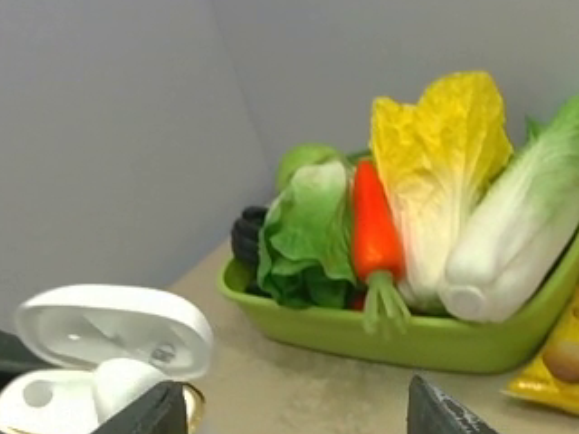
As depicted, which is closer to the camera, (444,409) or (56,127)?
(444,409)

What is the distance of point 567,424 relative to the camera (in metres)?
0.53

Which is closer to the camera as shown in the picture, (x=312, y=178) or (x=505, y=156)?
(x=505, y=156)

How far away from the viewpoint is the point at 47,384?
0.557ft

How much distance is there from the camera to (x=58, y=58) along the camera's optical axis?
32.66 inches

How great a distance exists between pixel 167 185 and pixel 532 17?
1.606 ft

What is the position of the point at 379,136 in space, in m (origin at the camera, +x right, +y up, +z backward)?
(0.082, 0.072, -0.665)

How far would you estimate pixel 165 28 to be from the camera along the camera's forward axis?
0.93m

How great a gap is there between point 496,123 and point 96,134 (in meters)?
0.47

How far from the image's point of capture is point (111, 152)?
886mm

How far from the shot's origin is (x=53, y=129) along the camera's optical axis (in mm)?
831

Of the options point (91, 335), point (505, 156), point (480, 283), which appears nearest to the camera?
point (91, 335)

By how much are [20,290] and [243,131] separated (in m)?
0.39

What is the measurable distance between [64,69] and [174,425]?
771mm

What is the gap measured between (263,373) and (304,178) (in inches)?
7.83

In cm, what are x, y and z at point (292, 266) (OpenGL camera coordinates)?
(0.2, -4.3, -59.9)

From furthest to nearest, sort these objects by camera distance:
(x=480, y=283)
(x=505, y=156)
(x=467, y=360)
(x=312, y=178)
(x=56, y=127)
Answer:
(x=56, y=127), (x=312, y=178), (x=505, y=156), (x=467, y=360), (x=480, y=283)

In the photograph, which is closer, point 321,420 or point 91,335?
point 91,335

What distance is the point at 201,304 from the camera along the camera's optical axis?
86.1 centimetres

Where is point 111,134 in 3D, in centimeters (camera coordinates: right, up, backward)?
(-21.6, 9.8, -88.5)

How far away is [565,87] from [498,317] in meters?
0.30

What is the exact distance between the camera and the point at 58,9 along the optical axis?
82.6 centimetres

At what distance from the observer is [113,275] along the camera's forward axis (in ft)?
2.95
